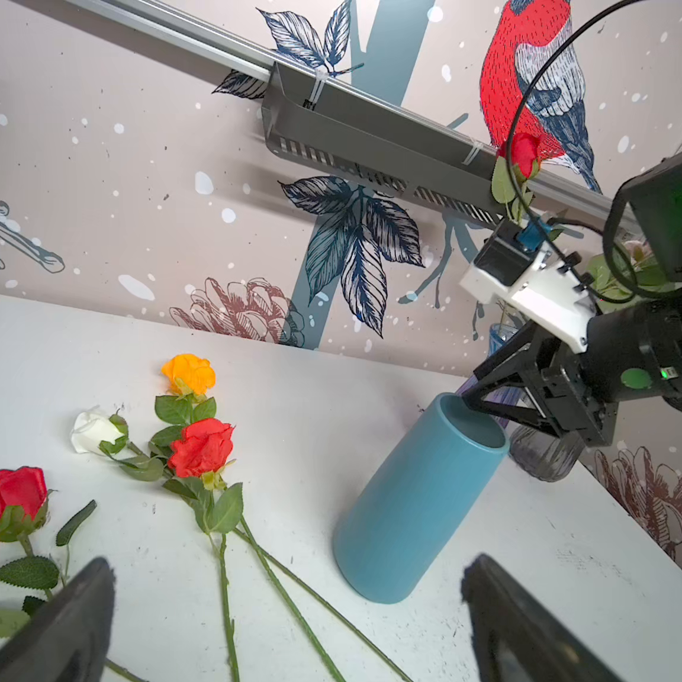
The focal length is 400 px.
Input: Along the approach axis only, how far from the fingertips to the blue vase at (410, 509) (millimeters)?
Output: 205 millimeters.
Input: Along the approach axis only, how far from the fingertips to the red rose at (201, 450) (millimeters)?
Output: 282 millimeters.
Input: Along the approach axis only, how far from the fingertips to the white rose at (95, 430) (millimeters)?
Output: 299 millimeters.
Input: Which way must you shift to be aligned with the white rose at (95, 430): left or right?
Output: Left.
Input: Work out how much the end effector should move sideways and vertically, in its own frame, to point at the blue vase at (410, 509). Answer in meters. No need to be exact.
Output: Right by 0.12 meters / down by 0.20 meters.
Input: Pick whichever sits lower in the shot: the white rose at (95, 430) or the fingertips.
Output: The fingertips.
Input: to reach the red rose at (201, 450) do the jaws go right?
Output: Nope.
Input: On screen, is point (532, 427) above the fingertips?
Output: Yep.
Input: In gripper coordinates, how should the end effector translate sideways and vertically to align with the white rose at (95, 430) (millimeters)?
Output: Left by 210 millimeters / down by 189 millimeters.
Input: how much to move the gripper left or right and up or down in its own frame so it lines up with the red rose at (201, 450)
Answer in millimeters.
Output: Left by 90 millimeters / down by 202 millimeters.
